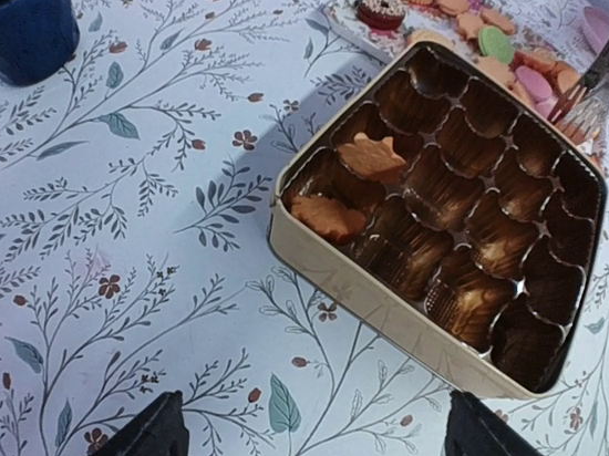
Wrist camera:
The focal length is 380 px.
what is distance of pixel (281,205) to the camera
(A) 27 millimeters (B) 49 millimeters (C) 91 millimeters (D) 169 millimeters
D
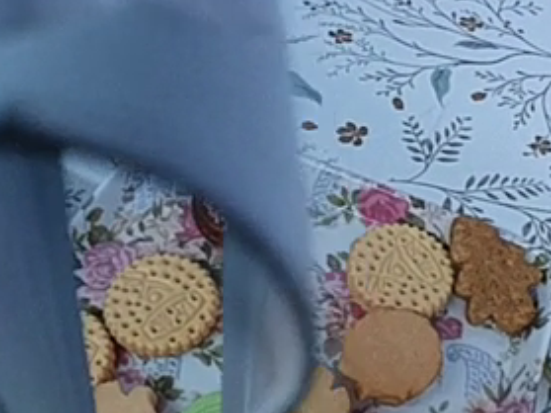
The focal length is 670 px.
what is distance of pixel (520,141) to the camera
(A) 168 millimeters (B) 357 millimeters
B
